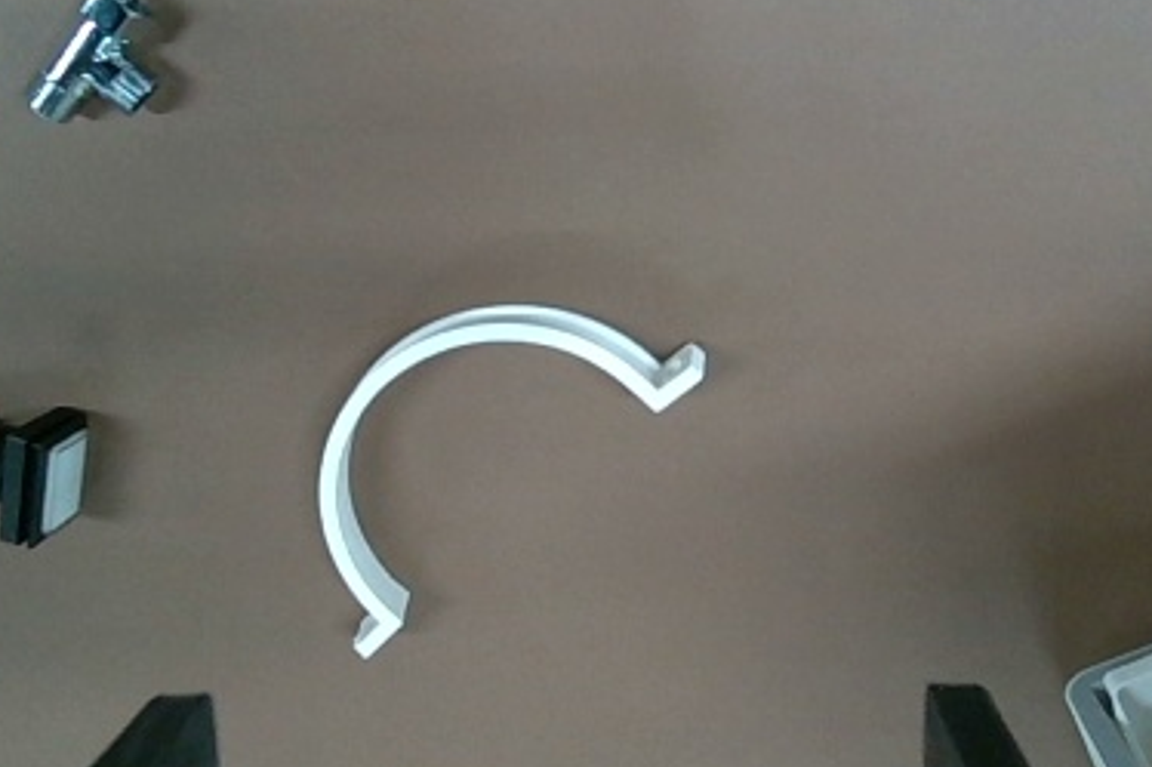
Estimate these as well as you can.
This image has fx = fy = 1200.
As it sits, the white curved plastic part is 0.020 m tall.
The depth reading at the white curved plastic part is 0.488 m.
